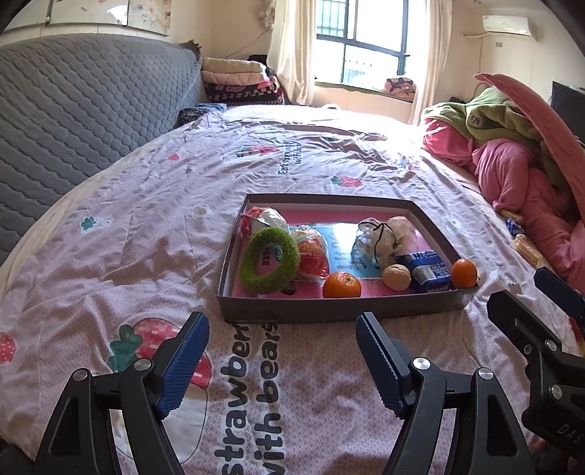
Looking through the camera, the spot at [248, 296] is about 0.25 metres away.
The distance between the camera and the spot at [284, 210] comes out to 0.40 metres.
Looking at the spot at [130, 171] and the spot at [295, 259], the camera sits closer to the spot at [295, 259].
